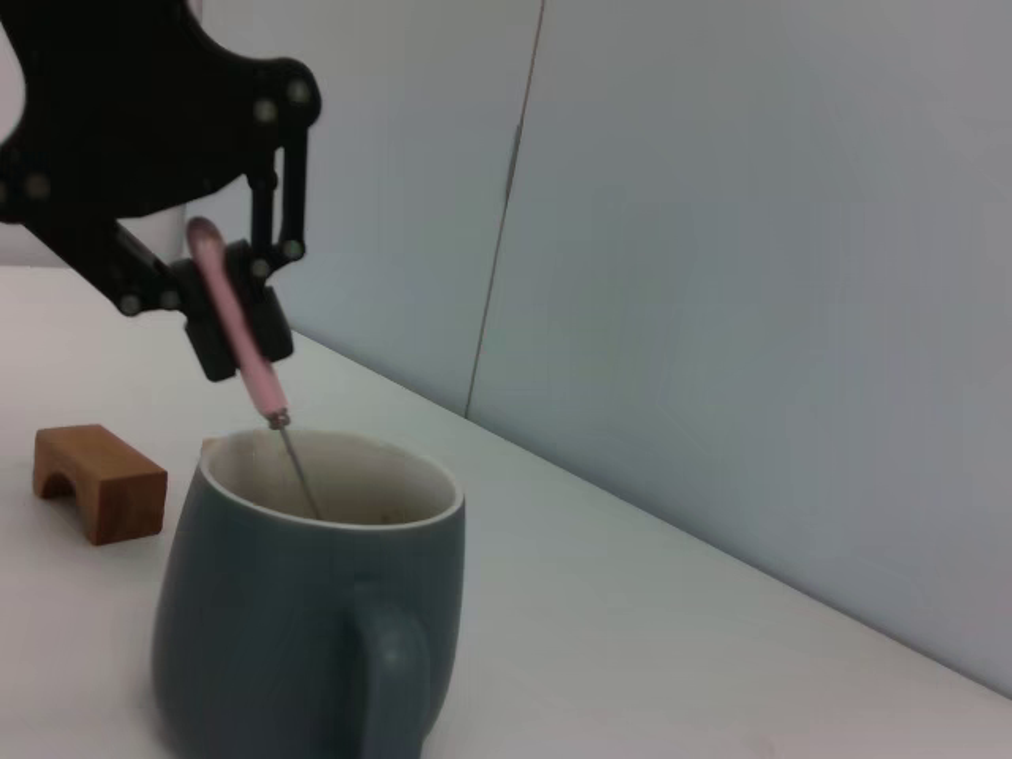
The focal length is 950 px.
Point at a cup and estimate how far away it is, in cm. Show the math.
Pixel: (309, 607)
Opposite edges: (162, 582), (459, 616)
Apparent size = √((459 - 162)² + (616 - 582)²) = 299 px
Physical size ≈ 8.8 cm
Distance = focal length · physical size / apparent size = 950 · 8.8 / 299 = 28.0 cm
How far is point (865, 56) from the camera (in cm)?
46.8
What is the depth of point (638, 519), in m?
0.553
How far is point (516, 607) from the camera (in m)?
0.418
